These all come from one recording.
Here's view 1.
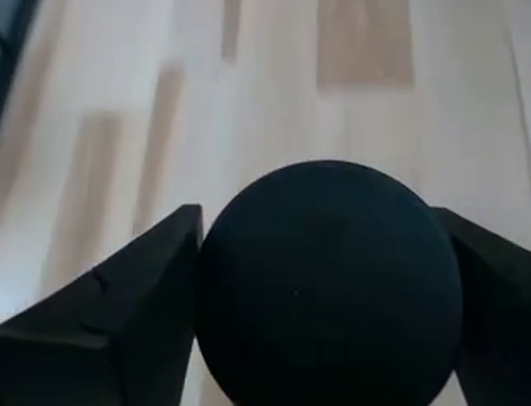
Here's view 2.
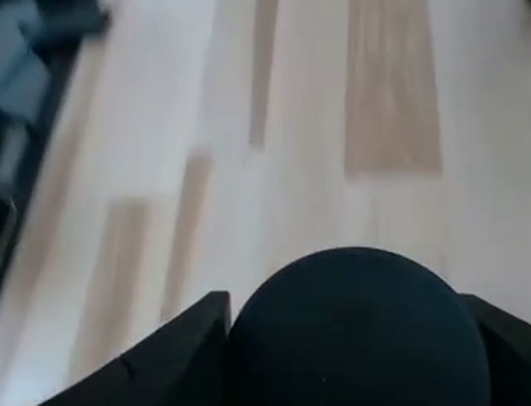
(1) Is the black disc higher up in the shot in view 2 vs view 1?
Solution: No.
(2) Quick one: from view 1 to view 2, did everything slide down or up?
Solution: Down.
